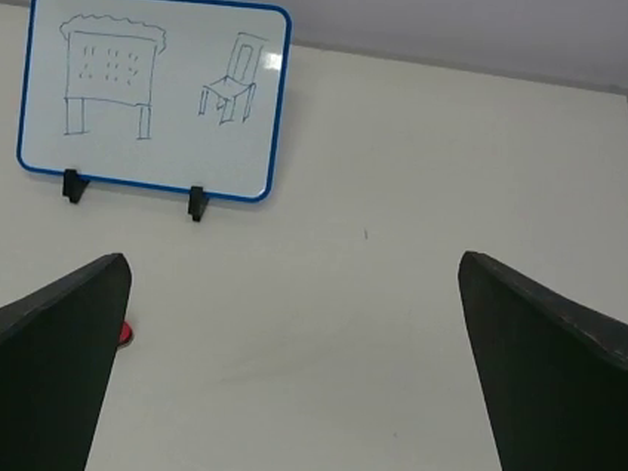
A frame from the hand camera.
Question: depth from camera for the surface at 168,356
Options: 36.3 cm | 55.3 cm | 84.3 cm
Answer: 55.3 cm

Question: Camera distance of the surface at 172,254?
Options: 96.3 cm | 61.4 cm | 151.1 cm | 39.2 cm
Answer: 61.4 cm

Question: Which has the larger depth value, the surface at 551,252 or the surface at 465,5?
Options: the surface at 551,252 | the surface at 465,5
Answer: the surface at 465,5

